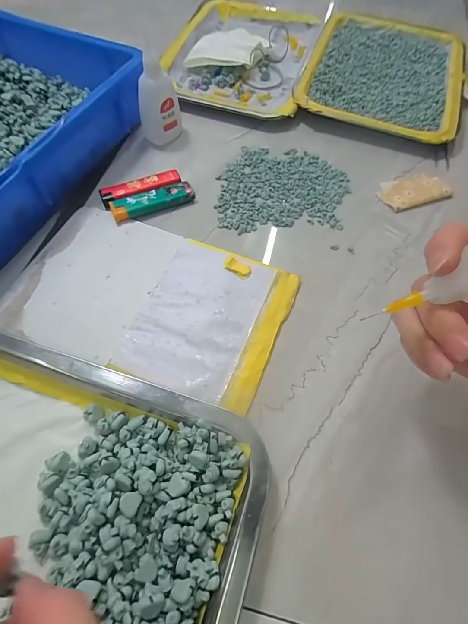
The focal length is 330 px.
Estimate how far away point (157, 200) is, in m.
0.311
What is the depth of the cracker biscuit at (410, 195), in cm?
33.8
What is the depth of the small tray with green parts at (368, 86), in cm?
42.3
